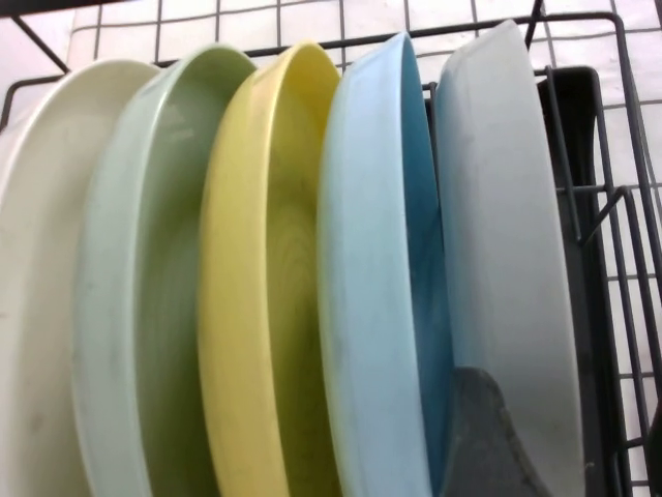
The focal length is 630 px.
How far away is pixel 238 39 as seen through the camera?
0.46 m

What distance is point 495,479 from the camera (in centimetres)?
7.6

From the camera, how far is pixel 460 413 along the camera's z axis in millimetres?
93

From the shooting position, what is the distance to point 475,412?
0.307 feet

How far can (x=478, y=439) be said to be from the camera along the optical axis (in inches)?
3.38

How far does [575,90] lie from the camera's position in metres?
0.37
